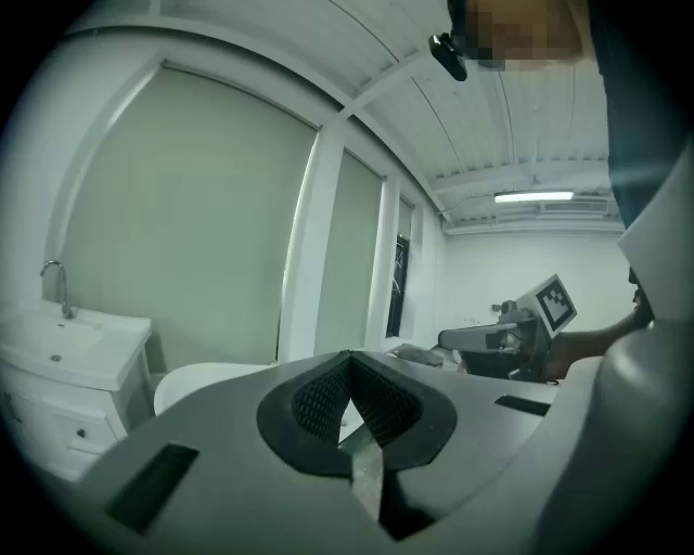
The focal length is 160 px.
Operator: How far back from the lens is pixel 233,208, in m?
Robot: about 0.932 m
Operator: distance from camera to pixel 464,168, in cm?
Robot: about 194.9 cm
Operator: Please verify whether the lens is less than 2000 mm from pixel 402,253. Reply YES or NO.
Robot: NO
